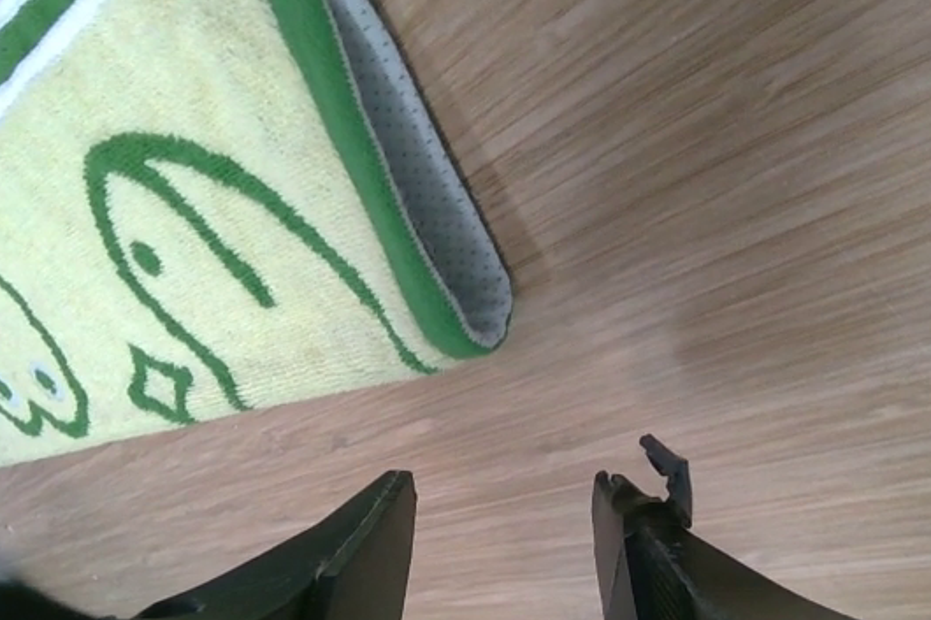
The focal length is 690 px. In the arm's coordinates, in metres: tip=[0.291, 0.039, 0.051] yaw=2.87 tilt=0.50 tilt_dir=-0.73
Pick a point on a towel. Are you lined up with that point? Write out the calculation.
Towel: at (162, 246)
Spot straight below the gripper: (571, 388)
Offset right in the picture ≈ -0.132 m
Offset up in the picture ≈ 0.015 m
Picture right, in the arm's axes = (cos(yaw), sin(yaw)) = (cos(2.87), sin(2.87)) = (-0.963, 0.268)
Picture up, in the arm's axes = (-sin(yaw), cos(yaw)) = (-0.268, -0.963)
Move = offset right × picture right + offset up × picture up = -0.132 × (-0.963, 0.268) + 0.015 × (-0.268, -0.963) = (0.123, -0.050) m
Target = tip + move = (0.291, 0.039) + (0.123, -0.050) = (0.414, -0.011) m
Length of the move = √(0.123² + (-0.050)²) = 0.133 m
Lined up (within 0.02 m)? 0.133 ≥ 0.02, so no
